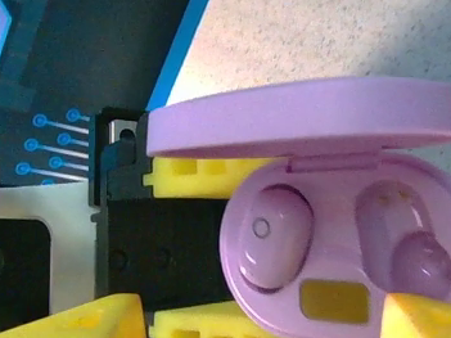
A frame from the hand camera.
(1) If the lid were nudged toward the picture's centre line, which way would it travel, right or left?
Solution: left
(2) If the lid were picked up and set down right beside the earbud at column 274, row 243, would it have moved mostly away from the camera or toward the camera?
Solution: away from the camera
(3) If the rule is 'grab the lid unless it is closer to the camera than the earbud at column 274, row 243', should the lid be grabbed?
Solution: no
